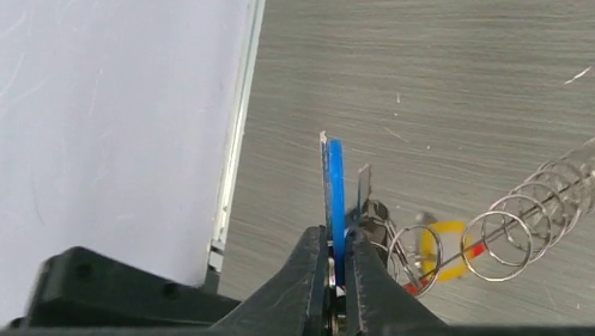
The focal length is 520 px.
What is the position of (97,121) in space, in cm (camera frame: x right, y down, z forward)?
(-25.0, -5.8, 68.1)

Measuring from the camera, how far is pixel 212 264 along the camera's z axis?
0.80 m

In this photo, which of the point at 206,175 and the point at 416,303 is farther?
the point at 206,175

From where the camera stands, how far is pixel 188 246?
817mm

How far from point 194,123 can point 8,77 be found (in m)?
0.25

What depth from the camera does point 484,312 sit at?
0.48 meters

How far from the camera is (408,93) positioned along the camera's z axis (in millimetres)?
557

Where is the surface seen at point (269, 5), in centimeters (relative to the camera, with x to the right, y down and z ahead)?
(-3.5, -22.1, 71.6)

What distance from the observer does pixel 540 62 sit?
1.511 ft

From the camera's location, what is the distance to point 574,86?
0.44 m

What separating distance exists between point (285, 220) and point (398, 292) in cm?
58.0

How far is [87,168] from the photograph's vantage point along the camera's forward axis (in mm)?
683

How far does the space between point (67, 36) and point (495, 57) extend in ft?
1.59

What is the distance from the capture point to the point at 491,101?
491 mm

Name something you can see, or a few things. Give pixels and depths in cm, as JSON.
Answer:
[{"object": "blue tag", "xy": [333, 188], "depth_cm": 12.6}]

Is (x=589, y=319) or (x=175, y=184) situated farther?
(x=175, y=184)

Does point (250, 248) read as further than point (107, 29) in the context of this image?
Yes

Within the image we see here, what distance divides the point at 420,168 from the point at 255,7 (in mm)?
356
